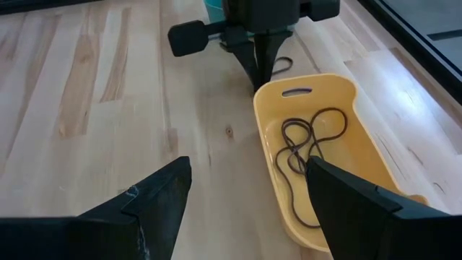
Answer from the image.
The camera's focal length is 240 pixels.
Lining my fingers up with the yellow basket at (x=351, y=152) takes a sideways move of 11.2cm to the right.
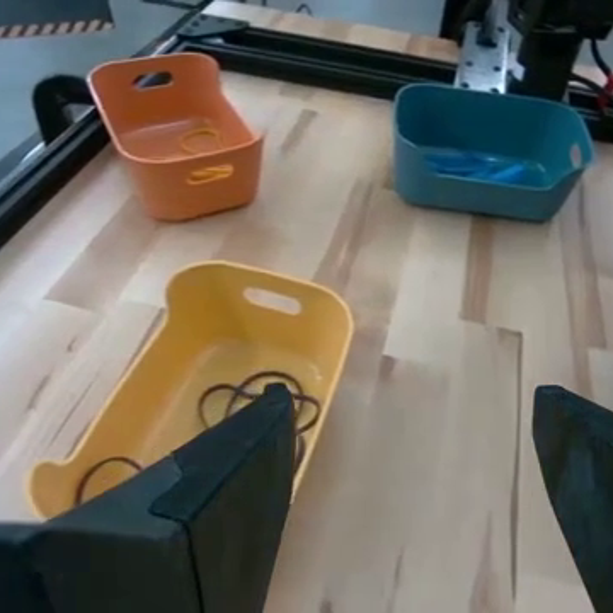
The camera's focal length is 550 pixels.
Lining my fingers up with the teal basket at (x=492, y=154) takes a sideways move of 10.1cm to the right.
